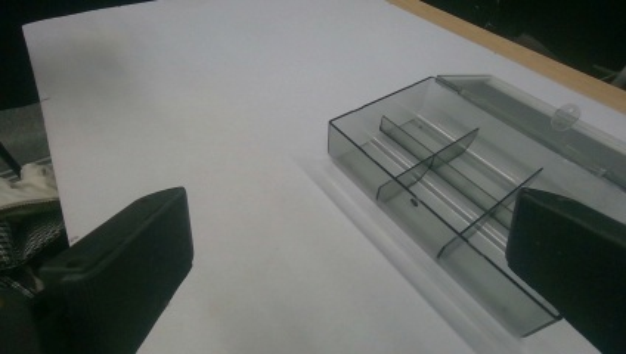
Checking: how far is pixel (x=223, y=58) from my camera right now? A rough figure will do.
0.40 m
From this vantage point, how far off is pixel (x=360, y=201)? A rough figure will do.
0.25 m
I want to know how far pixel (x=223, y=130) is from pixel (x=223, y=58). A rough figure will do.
0.14 m
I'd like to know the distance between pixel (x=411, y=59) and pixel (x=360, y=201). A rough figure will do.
0.24 m
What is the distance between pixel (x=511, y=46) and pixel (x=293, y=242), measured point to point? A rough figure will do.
0.47 m
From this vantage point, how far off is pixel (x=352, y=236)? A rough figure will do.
0.23 m
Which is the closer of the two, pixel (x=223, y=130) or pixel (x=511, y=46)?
pixel (x=223, y=130)
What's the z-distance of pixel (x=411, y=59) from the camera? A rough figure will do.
0.41 m
